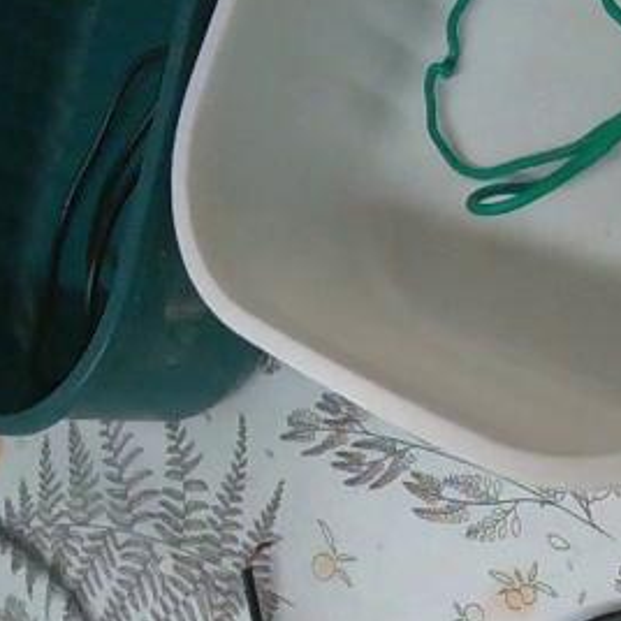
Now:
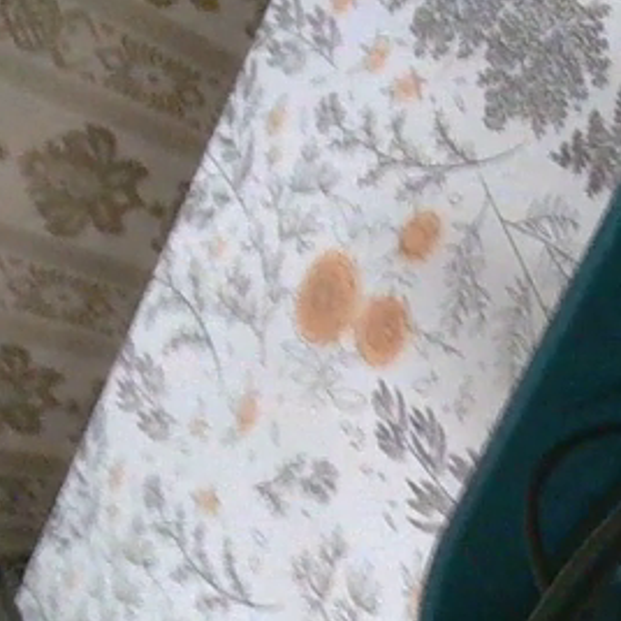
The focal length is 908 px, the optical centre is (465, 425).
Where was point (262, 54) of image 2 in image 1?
out of view
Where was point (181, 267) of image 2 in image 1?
out of view
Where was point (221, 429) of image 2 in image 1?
out of view
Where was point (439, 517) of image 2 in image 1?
out of view
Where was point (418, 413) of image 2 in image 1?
out of view
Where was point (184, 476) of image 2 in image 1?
out of view
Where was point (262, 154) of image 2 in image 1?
out of view
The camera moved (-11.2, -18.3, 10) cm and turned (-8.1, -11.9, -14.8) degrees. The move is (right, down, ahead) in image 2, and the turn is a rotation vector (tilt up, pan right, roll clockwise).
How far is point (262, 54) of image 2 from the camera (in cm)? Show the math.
In image 1: out of view, so can't triangulate
Estimated depth ~ 44.4 cm
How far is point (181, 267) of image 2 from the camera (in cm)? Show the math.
In image 1: out of view, so can't triangulate
Estimated depth ~ 46.4 cm
